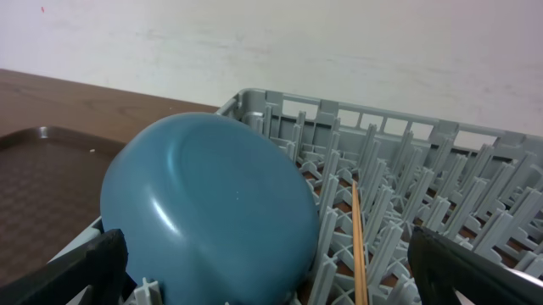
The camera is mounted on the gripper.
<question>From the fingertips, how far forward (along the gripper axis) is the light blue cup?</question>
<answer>9.0cm</answer>
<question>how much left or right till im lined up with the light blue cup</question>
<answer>left by 4.4cm</answer>
